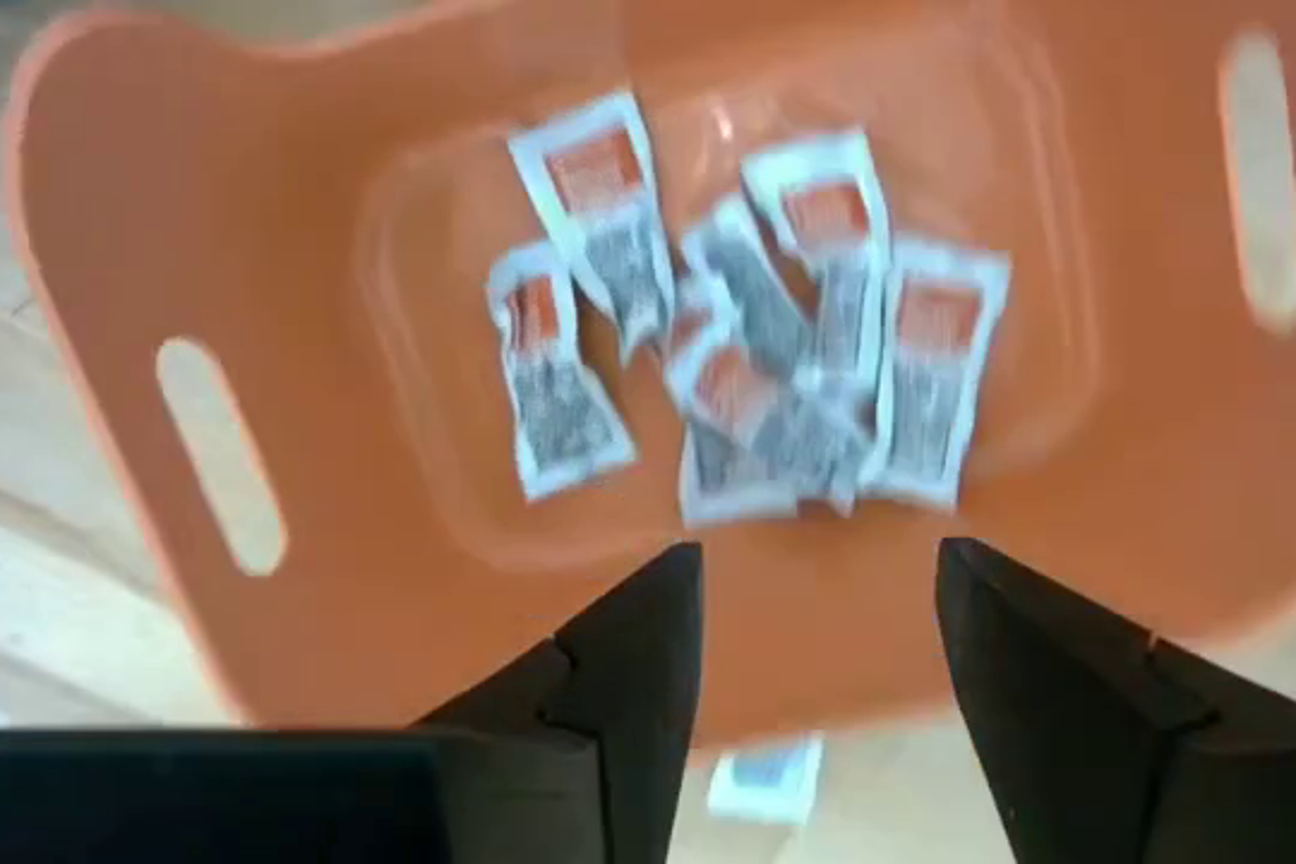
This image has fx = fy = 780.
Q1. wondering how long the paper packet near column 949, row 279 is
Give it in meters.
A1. 0.064 meters.

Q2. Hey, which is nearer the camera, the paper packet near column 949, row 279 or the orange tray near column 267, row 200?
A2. The orange tray.

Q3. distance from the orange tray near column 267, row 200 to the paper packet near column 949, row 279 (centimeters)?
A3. 15.6 centimeters.

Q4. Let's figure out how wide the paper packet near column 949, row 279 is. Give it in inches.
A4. 1.0 inches.

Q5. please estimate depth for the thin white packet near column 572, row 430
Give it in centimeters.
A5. 20.1 centimeters.

